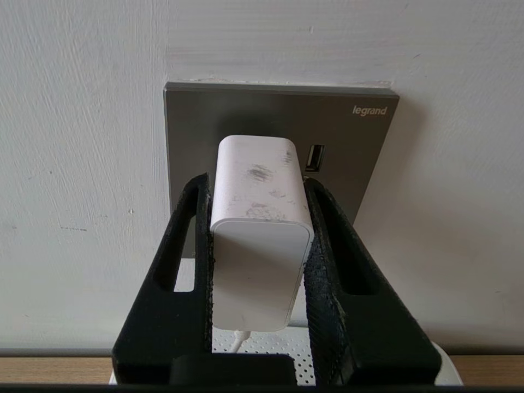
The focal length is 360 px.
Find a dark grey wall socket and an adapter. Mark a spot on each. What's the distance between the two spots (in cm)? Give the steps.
Dark grey wall socket: at (353, 142), depth ≈ 13.8 cm
Adapter: at (258, 240), depth ≈ 10.0 cm
Difference across the image ≈ 5.3 cm
Depth difference = 13.8 - 10.0 = 3.8 cm
Total distance = √(difference across the image² + depth difference²) = √(5.3² + 3.8²) = 6.5 cm
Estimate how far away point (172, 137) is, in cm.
13.3
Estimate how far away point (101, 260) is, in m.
0.19
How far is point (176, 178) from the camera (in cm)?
14.5
